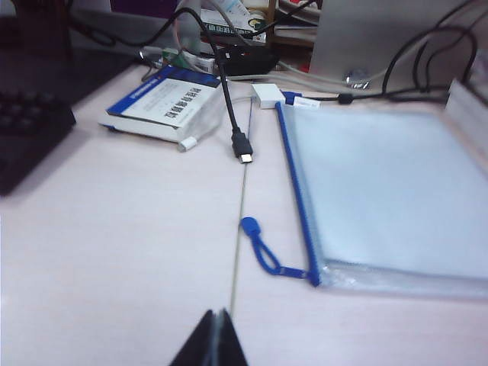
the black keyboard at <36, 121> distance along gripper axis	265 mm
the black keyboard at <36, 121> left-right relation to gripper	left
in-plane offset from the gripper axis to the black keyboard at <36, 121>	left: 206 mm and down: 34 mm
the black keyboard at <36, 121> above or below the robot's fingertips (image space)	above
